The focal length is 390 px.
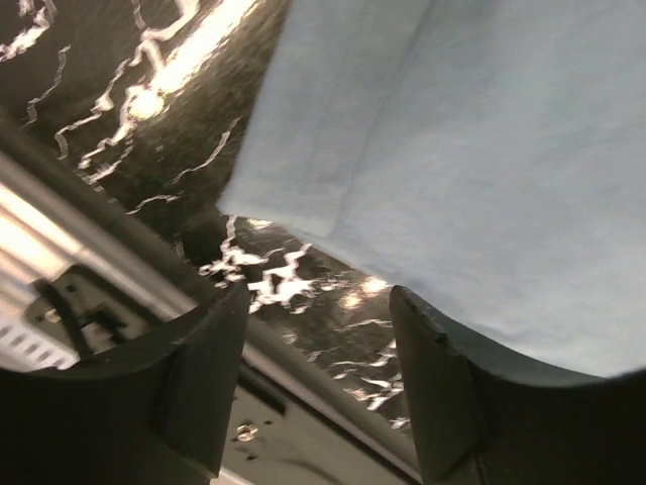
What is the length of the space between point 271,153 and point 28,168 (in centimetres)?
14.2

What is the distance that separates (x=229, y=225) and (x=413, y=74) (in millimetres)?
131

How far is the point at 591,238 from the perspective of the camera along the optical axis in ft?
0.764

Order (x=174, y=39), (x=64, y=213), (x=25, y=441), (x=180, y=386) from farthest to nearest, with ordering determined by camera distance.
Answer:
1. (x=64, y=213)
2. (x=174, y=39)
3. (x=180, y=386)
4. (x=25, y=441)

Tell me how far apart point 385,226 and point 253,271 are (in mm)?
88

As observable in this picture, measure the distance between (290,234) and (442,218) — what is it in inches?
3.54

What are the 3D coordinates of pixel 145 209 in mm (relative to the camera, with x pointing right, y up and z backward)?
(-105, 21, -230)

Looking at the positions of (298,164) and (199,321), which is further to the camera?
(298,164)

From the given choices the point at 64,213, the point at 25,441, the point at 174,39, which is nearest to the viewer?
the point at 25,441

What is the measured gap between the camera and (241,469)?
371 millimetres

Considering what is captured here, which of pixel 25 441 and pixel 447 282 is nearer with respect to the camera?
pixel 25 441

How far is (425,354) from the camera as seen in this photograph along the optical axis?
0.104 metres

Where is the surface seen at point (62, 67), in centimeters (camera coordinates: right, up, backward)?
(-12.8, 8.7, -19.0)

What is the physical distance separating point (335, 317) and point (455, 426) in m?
0.191

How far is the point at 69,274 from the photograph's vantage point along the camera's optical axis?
0.247 meters

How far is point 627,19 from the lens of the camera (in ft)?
0.575

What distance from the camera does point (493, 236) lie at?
0.233 m

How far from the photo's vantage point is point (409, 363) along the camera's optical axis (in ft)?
0.401

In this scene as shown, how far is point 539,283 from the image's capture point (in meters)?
0.250

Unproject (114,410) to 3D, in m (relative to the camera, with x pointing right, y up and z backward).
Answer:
(-0.034, -0.026, -0.062)

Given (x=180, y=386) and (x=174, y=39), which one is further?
(x=174, y=39)

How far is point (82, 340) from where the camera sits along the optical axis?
25.1cm

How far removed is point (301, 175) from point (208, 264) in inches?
3.66
